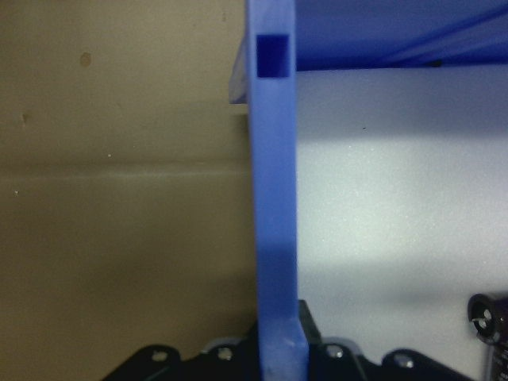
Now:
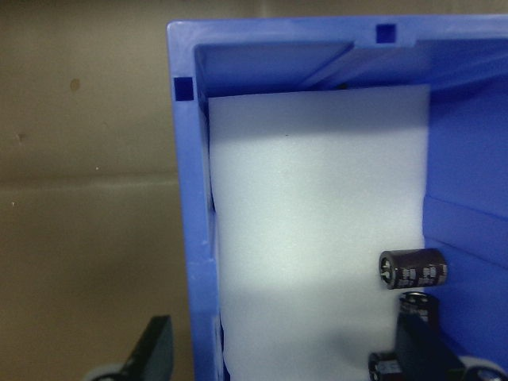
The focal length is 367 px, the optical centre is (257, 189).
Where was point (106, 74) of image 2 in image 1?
[121, 47]
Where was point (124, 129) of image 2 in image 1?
[140, 112]
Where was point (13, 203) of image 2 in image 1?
[16, 192]
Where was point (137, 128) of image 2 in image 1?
[155, 110]
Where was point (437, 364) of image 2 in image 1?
on the gripper
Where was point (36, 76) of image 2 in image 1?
[41, 49]
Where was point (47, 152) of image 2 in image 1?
[54, 135]
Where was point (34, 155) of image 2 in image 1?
[40, 139]
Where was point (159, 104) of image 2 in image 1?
[179, 83]
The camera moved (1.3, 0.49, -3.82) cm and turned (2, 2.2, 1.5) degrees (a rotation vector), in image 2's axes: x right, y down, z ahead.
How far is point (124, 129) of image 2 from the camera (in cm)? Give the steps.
In image 1: (140, 112)
Lens distortion: small
With the camera's turn undone = (140, 112) rotated by (-2, -2.2, -1.5) degrees = (123, 128)
Parallax in x = 123 - 124 = -1 px, too small to triangulate
Estimated depth: about 30.2 cm
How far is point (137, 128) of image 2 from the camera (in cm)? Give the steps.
In image 1: (155, 110)
Lens distortion: small
With the camera's turn undone = (155, 110) rotated by (-2, -2.2, -1.5) degrees = (139, 125)
Parallax in y = 125 - 128 = -3 px, too small to triangulate
Estimated depth: about 30.3 cm
